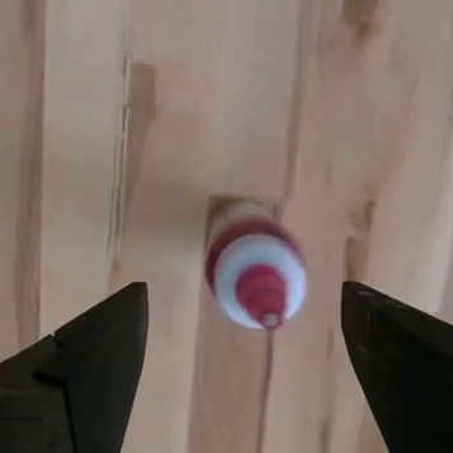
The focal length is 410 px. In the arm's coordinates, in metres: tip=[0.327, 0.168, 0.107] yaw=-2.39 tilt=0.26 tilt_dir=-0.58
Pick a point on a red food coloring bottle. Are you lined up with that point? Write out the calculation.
Red food coloring bottle: pixel (256, 272)
Spot straight below the gripper: (250, 294)
Gap right in the image ≈ 0.002 m
Gap up in the image ≈ 0.005 m
Image right, in the arm's axes = (cos(yaw), sin(yaw)) = (cos(-2.39), sin(-2.39)) = (-0.731, -0.683)
Image up, in the arm's axes = (-sin(yaw), cos(yaw)) = (0.683, -0.731)
Move = gap right × image right + gap up × image up = 0.002 × (-0.731, -0.683) + 0.005 × (0.683, -0.731) = (0.002, -0.005) m
New position = tip + move = (0.327, 0.168) + (0.002, -0.005) = (0.329, 0.163) m
Length of the move = √(0.002² + (-0.005)²) = 0.005 m
Lined up (within 0.02 m)? 0.005 < 0.02, so yes
